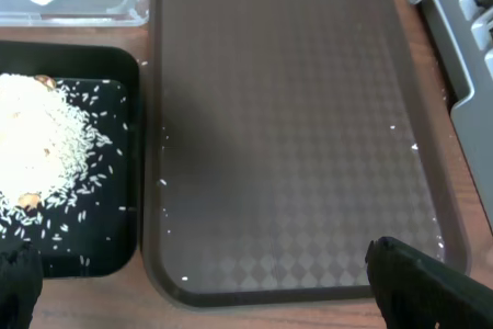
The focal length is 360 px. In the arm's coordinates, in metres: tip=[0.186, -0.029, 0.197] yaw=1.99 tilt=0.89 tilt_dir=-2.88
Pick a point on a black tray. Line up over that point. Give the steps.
Black tray: pixel (295, 168)
Spot straight below the gripper: (148, 279)
Offset right in the image ≈ 0.132 m
Offset up in the image ≈ 0.101 m
Image right, in the arm's axes = (cos(yaw), sin(yaw)) = (cos(1.99), sin(1.99)) = (-0.407, 0.913)
Image up, in the arm's axes = (-sin(yaw), cos(yaw)) = (-0.913, -0.407)
Move = offset right × image right + offset up × image up = 0.132 × (-0.407, 0.913) + 0.101 × (-0.913, -0.407) = (-0.146, 0.079) m
Goal = tip + move = (0.186, -0.029) + (-0.146, 0.079) = (0.040, 0.050) m
Distance to move = √((-0.146)² + 0.079²) = 0.166 m
Lined up already (within 0.02 m)? 0.166 ≥ 0.02, so no
